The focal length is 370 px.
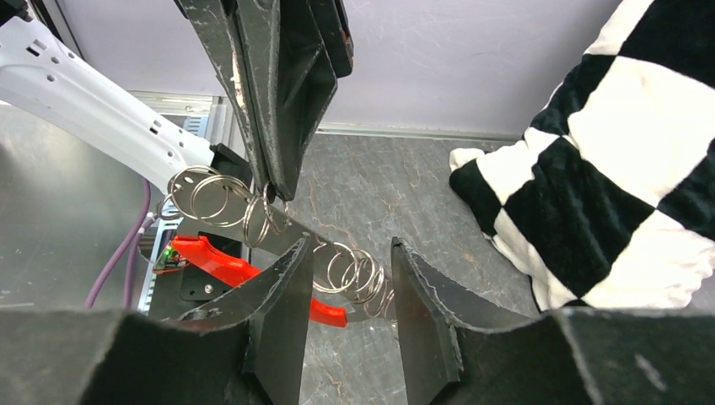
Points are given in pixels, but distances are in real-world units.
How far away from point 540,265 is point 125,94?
538mm

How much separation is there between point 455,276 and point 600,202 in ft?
0.70

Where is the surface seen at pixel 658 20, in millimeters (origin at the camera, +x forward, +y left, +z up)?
(455, -381, 230)

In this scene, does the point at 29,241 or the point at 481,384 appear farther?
the point at 29,241

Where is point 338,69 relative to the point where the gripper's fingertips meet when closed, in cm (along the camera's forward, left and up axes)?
(4.9, 0.8, 9.0)

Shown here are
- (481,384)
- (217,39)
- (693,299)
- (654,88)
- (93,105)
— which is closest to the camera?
(481,384)

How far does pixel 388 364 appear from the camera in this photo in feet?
1.50

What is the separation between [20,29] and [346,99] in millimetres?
516

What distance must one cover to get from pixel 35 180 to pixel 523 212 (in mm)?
699

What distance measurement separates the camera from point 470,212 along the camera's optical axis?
63.4 cm

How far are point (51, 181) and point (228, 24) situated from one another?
21.69 inches

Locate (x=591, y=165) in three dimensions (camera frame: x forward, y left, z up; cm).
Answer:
(46.6, -30.4, 4.9)

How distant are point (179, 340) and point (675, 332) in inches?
1.98

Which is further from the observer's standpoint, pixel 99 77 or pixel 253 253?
pixel 253 253

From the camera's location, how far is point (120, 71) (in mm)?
635

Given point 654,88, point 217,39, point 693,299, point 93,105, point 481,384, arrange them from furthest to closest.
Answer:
1. point 693,299
2. point 654,88
3. point 93,105
4. point 217,39
5. point 481,384

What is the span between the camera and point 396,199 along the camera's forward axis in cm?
62.3

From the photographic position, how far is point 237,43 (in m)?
0.15

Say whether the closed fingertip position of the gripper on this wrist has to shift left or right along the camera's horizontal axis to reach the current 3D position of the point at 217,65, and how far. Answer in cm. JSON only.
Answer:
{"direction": "left", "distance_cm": 5.5}

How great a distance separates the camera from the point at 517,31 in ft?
2.15

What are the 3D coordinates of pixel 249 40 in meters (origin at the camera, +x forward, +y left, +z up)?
(0.146, 0.042, 0.066)

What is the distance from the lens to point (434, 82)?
0.72 meters

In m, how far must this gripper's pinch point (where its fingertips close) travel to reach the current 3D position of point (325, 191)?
0.46

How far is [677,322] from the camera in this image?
33 millimetres

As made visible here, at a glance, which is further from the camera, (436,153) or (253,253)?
(436,153)

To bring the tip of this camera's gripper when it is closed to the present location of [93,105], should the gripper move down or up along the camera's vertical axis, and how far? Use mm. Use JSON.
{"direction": "up", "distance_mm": 105}

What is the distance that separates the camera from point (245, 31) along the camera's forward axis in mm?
145
